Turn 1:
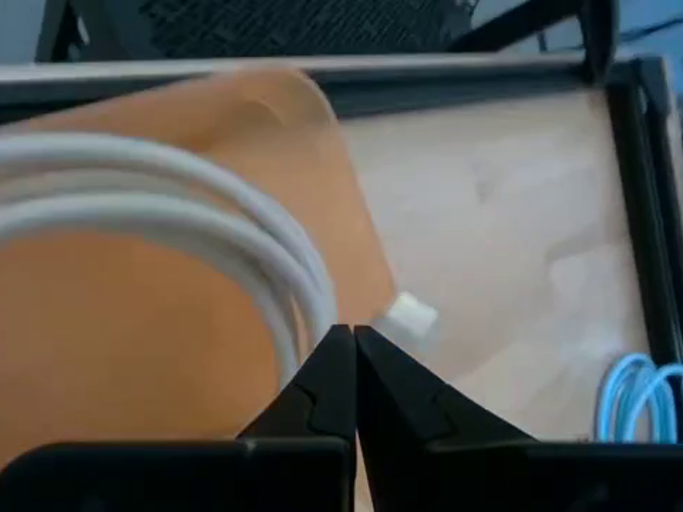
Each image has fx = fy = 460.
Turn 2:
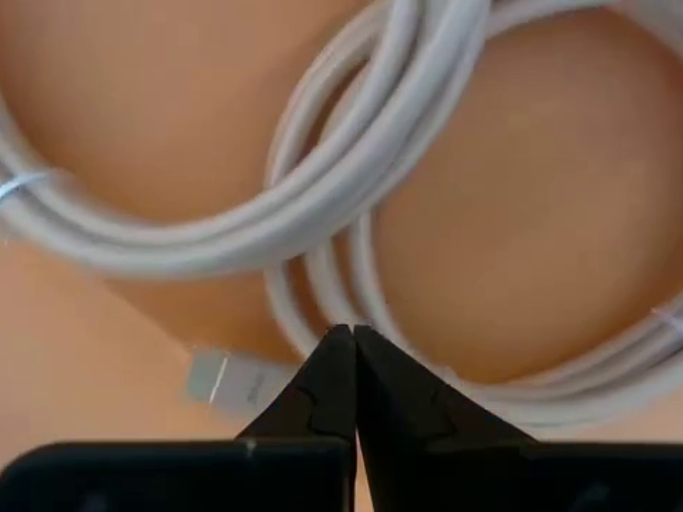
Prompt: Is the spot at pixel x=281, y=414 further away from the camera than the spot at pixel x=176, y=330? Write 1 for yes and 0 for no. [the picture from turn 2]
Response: 0

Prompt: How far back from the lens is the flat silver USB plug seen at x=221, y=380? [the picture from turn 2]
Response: About 12.8 cm

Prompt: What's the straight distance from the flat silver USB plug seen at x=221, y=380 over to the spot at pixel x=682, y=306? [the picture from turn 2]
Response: About 12.3 cm

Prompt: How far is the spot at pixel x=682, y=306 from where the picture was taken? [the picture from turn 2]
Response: About 12.4 cm

